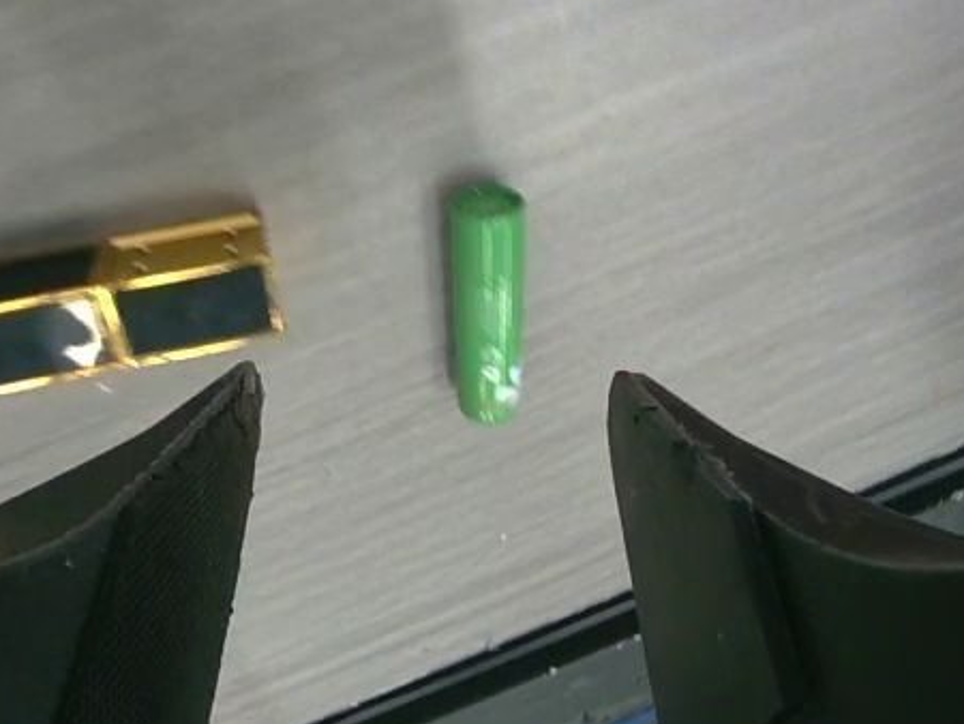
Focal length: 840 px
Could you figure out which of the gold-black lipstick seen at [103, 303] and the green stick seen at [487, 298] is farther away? the green stick
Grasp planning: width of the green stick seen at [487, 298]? 1.9 centimetres
